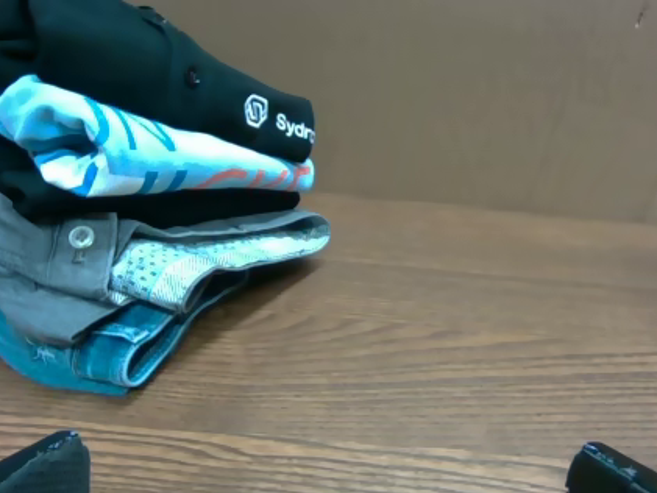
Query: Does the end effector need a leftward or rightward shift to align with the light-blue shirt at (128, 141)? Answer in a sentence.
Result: Relative to the end effector, the light-blue shirt falls on the left.
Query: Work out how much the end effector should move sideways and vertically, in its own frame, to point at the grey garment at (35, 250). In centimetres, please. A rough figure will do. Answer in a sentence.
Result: The alignment correction needed for the grey garment at (35, 250) in the end effector's frame is 17 cm to the left and 4 cm down.
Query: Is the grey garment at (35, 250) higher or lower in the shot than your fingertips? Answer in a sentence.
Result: In the shot, the grey garment at (35, 250) appears higher than the fingertips.
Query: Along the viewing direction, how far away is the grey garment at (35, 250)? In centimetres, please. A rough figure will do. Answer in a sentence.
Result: The distance between the lens and the grey garment is 29 cm.
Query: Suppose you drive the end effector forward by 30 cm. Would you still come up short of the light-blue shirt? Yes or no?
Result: No.
